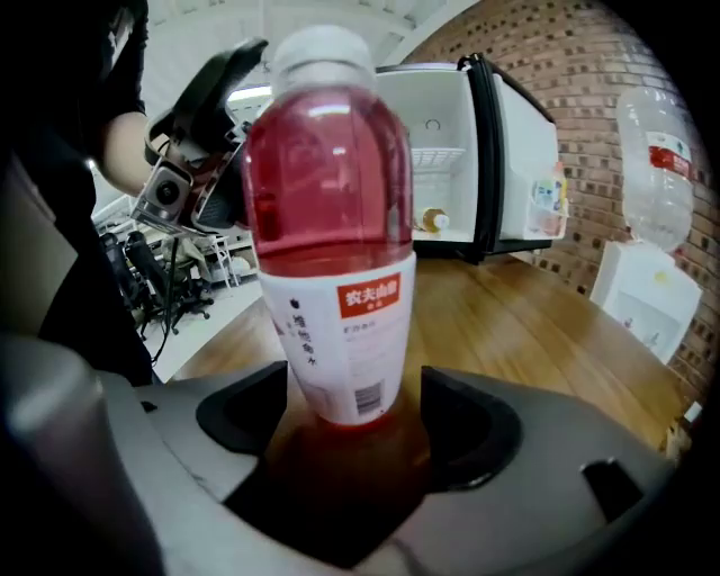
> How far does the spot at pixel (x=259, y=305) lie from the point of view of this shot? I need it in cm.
26.1 cm from the camera.
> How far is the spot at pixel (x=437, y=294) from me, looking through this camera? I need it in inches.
Estimated at 10.0 in.
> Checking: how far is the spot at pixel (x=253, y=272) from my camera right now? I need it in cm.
Roughly 244.3 cm from the viewpoint.
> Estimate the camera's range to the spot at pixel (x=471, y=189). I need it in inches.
The camera is 12.4 in from the spot at pixel (x=471, y=189).
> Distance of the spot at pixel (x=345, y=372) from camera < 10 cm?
Yes
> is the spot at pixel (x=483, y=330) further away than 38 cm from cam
No
